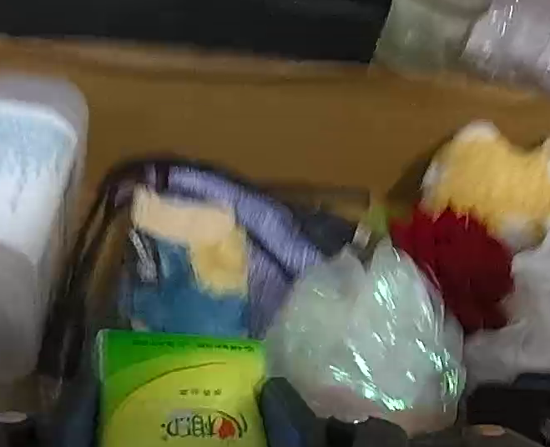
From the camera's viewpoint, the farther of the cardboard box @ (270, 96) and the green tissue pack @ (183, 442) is the cardboard box.
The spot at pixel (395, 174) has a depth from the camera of 28.1 cm.
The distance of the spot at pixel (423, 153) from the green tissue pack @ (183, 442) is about 19.2 cm.
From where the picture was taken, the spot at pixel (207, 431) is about 12.2 cm away.
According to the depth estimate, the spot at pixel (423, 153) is 27.4 cm from the camera.
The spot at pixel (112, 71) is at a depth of 21.7 cm.
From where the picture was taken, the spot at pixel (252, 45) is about 31.6 cm away.
